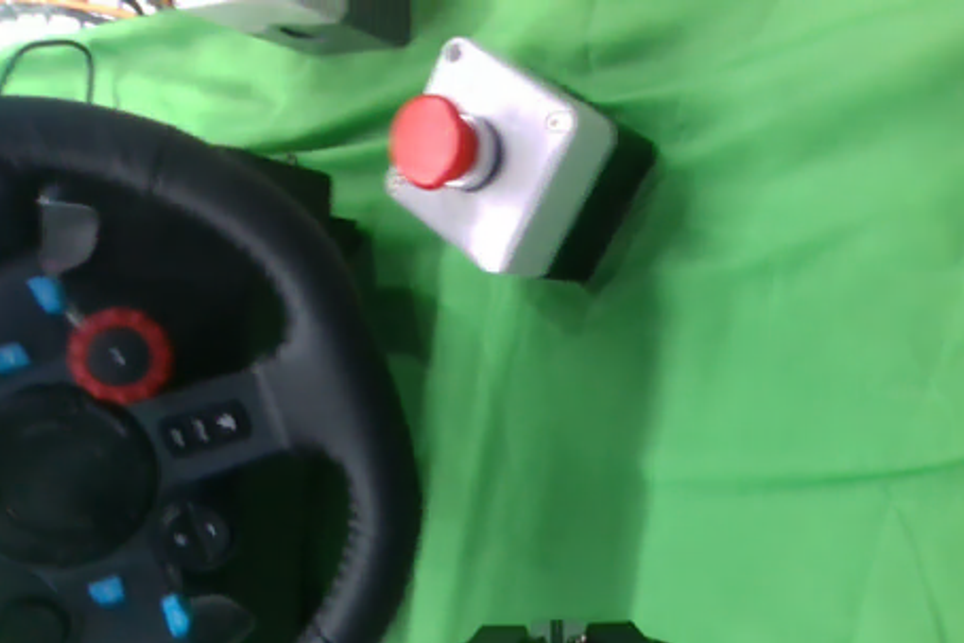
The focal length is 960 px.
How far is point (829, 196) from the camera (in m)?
0.370
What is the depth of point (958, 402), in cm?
34.7
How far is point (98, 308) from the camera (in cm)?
36.8
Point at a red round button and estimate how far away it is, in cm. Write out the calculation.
Pixel: (432, 149)
Endpoints: (399, 111), (462, 174)
Size in the image = √((462 - 399)² + (174 - 111)²) = 89 px
Actual size ≈ 3.5 cm
Distance from the camera = focal length · actual size / size in the image = 960 · 3.5 / 89 = 37.8 cm
